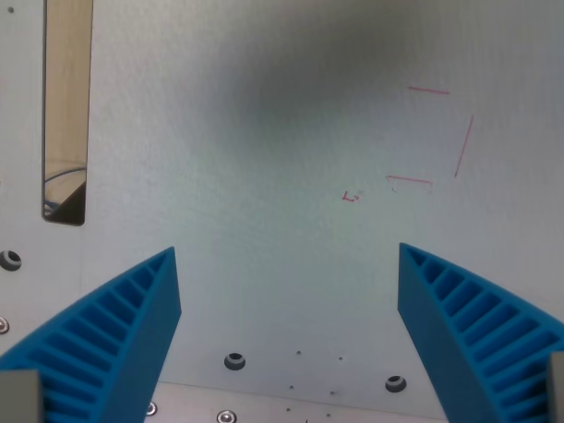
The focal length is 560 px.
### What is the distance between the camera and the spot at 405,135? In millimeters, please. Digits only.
394

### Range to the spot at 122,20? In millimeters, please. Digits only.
363

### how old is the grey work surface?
Can't tell the surface's age from a photo.

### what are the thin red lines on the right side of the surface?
pen or marker marks

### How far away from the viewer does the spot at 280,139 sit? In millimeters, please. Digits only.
393

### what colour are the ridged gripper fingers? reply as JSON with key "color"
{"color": "blue"}

